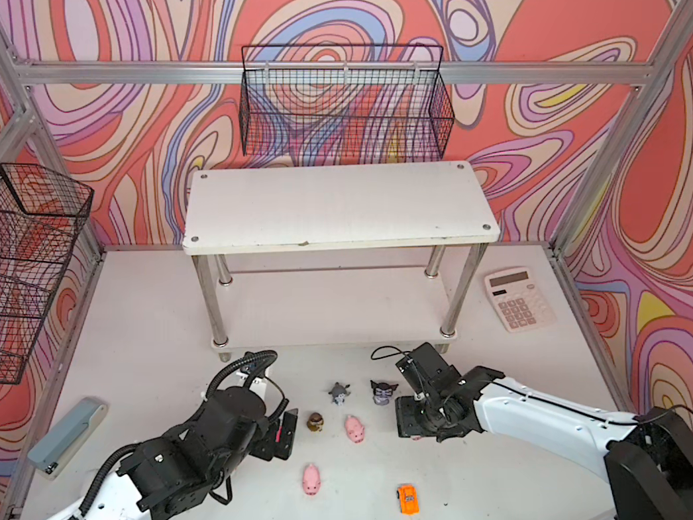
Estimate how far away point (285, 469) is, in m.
0.88
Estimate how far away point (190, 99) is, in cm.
97.7
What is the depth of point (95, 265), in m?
1.25
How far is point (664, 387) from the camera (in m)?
0.91
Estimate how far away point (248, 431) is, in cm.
57.4
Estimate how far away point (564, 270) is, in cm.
125.1
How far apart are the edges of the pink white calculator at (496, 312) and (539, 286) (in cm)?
12.6
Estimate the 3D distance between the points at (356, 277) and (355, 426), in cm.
34.0
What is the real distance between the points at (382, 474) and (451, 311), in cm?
33.2
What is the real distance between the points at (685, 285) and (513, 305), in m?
0.31
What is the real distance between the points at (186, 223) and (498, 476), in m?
0.69
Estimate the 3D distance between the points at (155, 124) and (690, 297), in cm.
106.1
